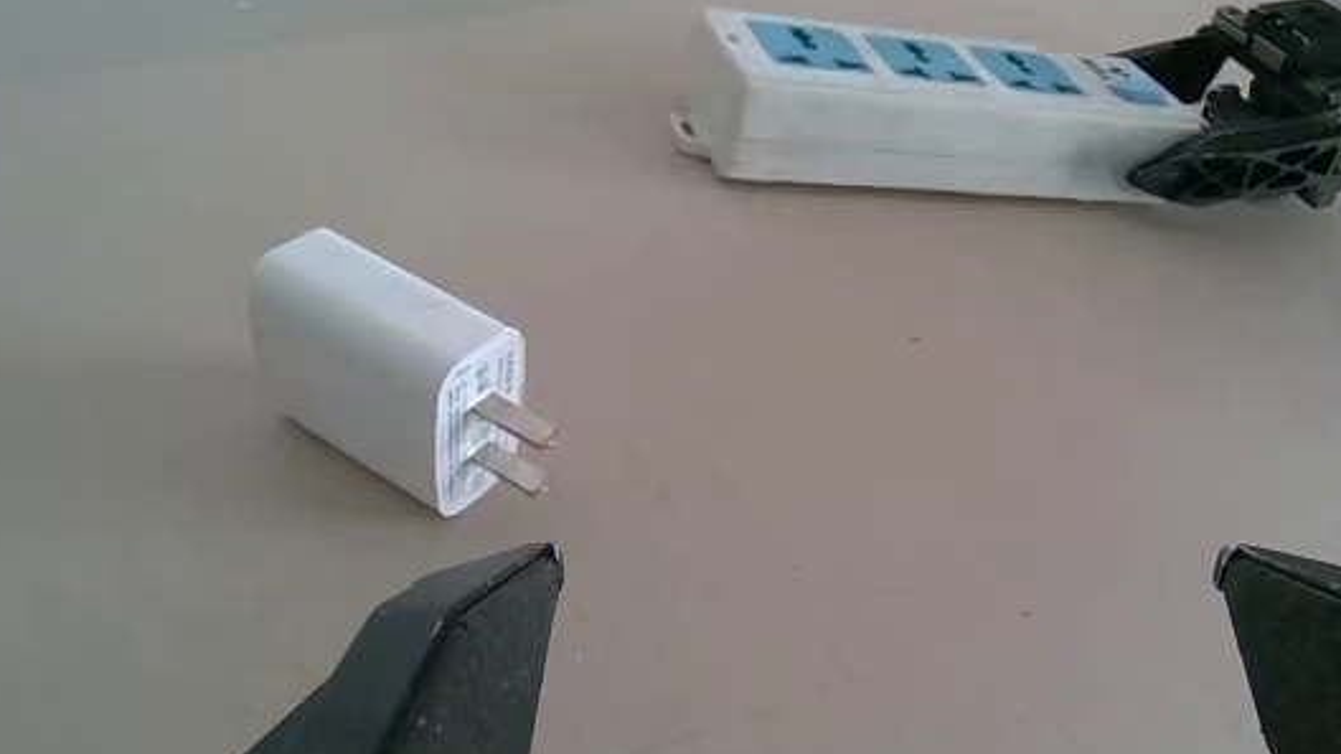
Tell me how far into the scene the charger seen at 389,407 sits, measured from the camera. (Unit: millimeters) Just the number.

192

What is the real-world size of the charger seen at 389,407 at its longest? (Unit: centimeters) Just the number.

5.9

